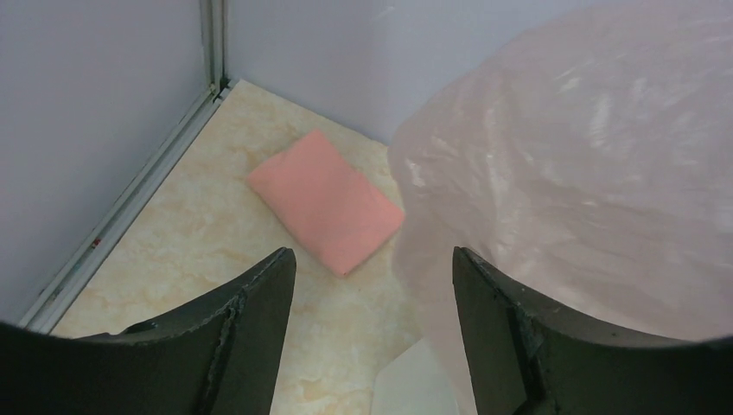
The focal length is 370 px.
Compute the depth of the point at [105, 67] in camera coordinates. Round it. Answer: ~17 inches
Compute the depth of the point at [275, 224] in camera coordinates. Round it. Answer: ~24 inches
Compute the depth of the point at [290, 122] in camera coordinates. Round it. Answer: ~28 inches
Compute the depth of the point at [30, 282] in camera coordinates. Round it. Answer: ~18 inches
Compute the depth of the point at [347, 296] in camera coordinates. Round it. Answer: ~23 inches
Compute the depth of the point at [214, 350] in camera coordinates. Round it. Answer: ~3 inches
Let me know the depth of the point at [238, 168]. Round it. Answer: ~25 inches
Estimate how far the point at [105, 67] lies from the point at [347, 296] in the physical scene. Round it. Answer: ~17 inches
